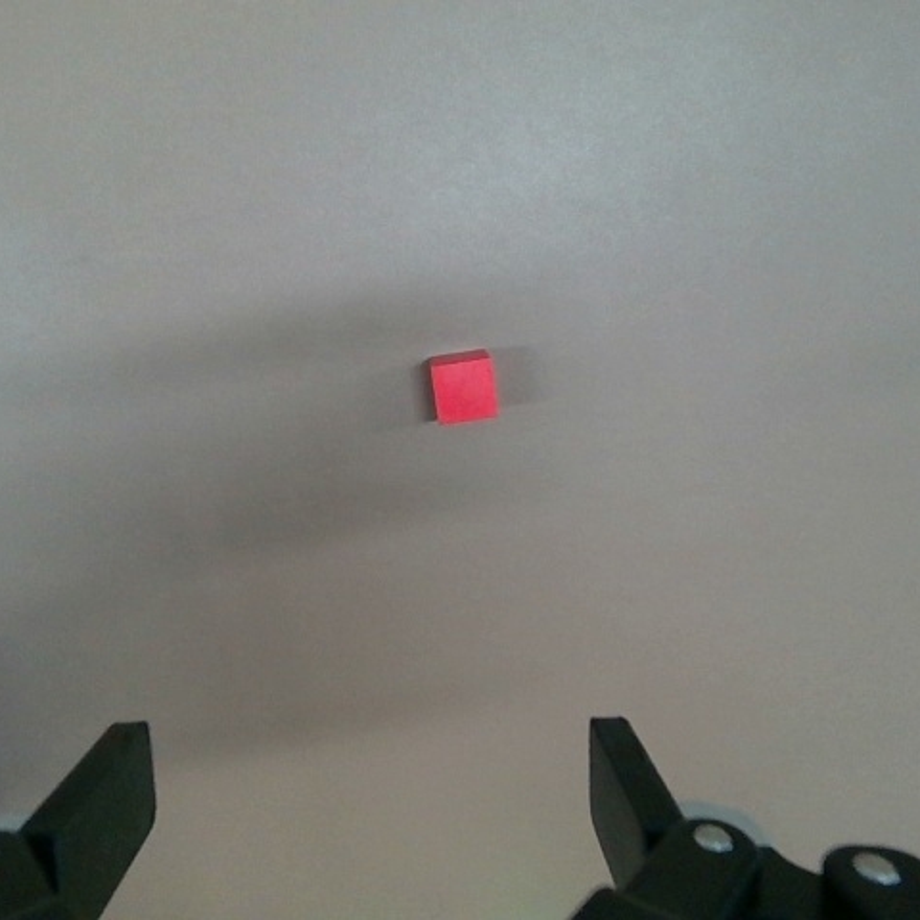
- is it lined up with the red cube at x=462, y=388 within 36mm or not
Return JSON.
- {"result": false}
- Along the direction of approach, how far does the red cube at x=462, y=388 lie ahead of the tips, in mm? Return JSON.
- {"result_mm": 276}
